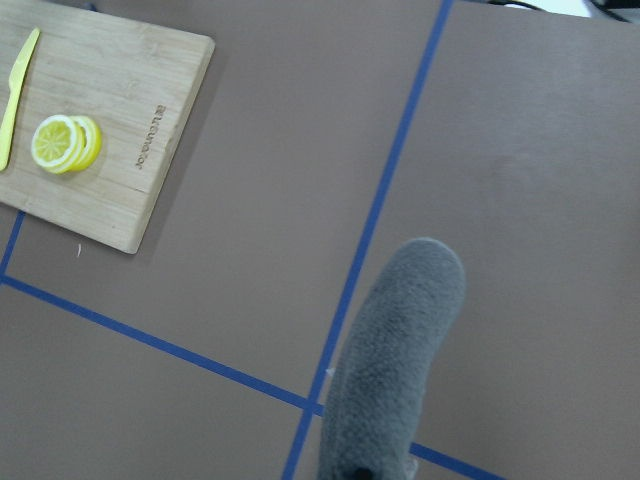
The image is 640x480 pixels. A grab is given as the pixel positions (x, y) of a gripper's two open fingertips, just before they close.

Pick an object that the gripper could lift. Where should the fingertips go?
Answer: [[54, 183], [88, 108]]

